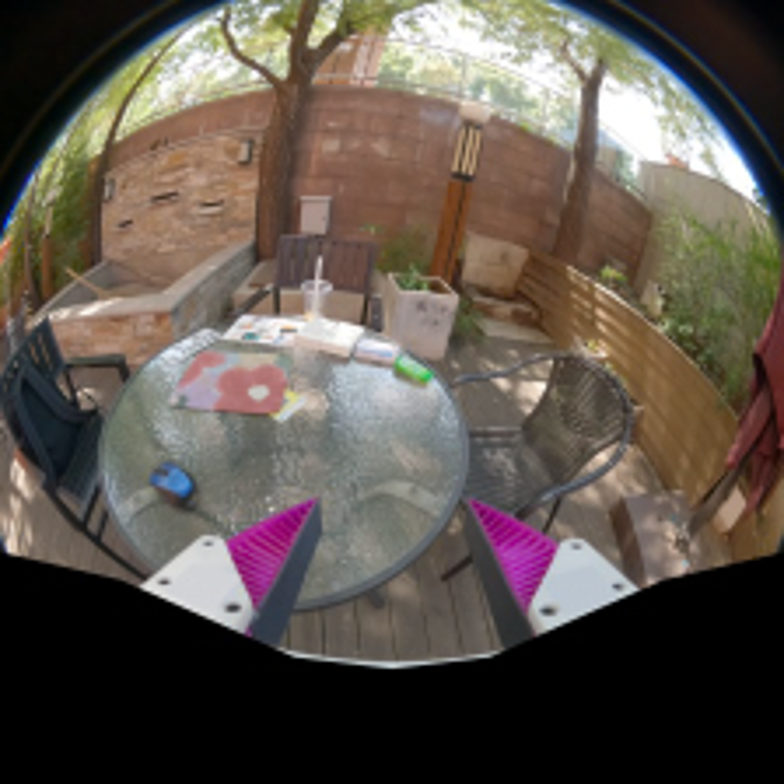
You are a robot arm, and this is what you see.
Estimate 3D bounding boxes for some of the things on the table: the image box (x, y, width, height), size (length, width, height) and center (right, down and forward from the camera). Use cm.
blue computer mouse: [150, 462, 46, 46], [8.7, 5.3, 3.0], [-34.1, 14.2, 36.5] cm

